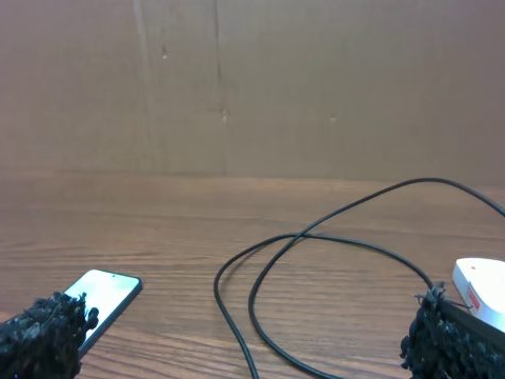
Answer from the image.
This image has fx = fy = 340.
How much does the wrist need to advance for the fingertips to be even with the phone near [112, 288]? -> Approx. 22.2cm
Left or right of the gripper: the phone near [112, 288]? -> Left
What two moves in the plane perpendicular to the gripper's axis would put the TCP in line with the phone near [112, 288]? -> 15.6cm left, then 18.6cm down
